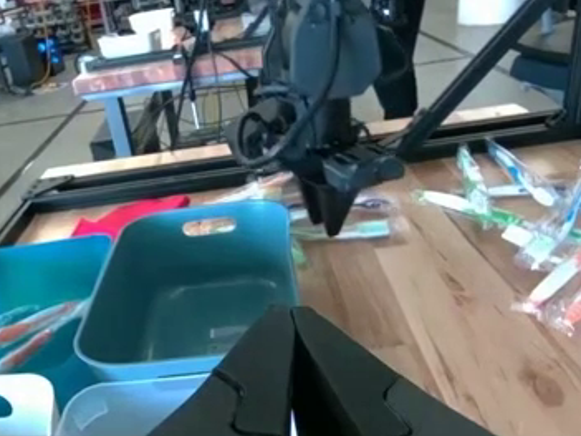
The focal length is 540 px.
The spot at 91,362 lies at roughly 12.0in from the camera.
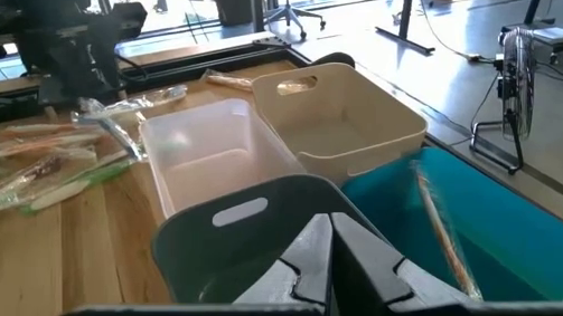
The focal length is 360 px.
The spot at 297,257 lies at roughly 2.9in from the camera.
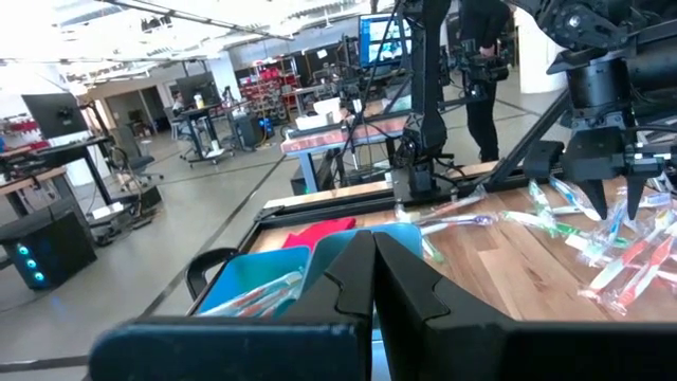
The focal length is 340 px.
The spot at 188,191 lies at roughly 179.7in from the camera.
